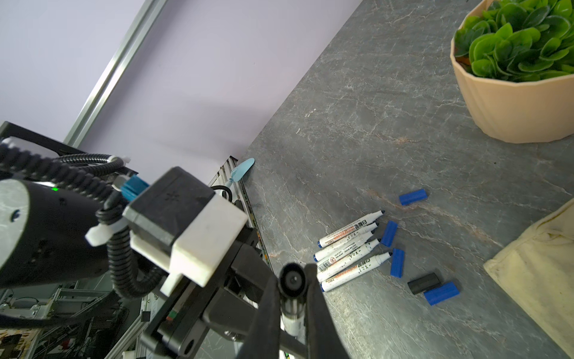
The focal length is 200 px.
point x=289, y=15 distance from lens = 57.4 cm
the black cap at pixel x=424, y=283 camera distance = 24.4 cm
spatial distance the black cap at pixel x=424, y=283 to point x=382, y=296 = 5.8 cm
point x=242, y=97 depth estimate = 64.6 cm
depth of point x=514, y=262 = 20.6 cm
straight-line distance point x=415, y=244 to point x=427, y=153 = 13.1 cm
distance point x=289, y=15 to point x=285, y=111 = 24.6 cm
